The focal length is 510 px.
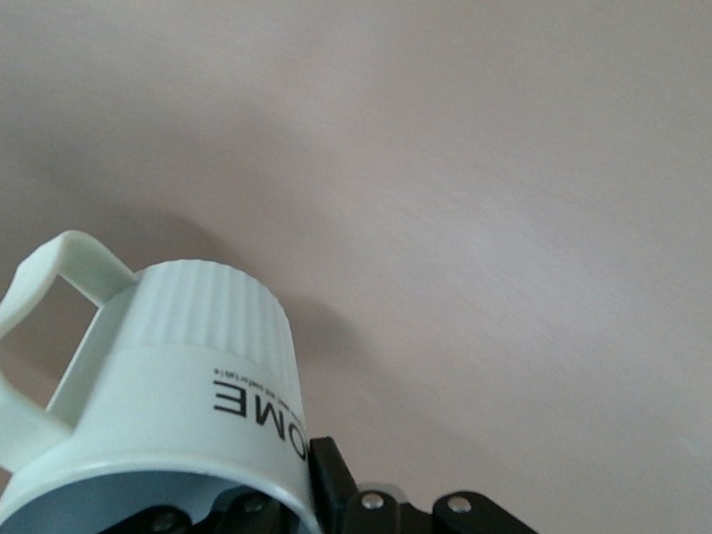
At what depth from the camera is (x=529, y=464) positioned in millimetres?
275

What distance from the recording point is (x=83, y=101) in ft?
0.754

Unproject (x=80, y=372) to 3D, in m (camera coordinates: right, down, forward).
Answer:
(-0.074, 0.028, 0.133)

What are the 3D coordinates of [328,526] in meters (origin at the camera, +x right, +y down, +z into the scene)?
(-0.006, 0.056, 0.107)

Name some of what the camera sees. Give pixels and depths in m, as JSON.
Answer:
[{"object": "cup", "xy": [186, 367], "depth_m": 0.131}]

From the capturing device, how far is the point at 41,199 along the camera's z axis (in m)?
0.235

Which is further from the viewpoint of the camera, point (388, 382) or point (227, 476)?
point (388, 382)

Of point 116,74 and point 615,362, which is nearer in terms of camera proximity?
point 116,74

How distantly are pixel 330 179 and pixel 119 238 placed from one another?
0.344 feet

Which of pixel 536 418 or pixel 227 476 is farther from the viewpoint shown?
pixel 536 418

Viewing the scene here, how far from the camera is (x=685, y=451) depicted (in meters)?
0.280

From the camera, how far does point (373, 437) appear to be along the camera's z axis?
10.46 inches

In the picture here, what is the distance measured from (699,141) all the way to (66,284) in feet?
1.033

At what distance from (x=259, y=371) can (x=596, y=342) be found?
7.70 inches

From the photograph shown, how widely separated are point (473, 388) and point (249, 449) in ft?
0.565

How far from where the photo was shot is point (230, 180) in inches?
9.45

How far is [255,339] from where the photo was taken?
0.507 ft

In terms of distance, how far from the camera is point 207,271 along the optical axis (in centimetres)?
17.5
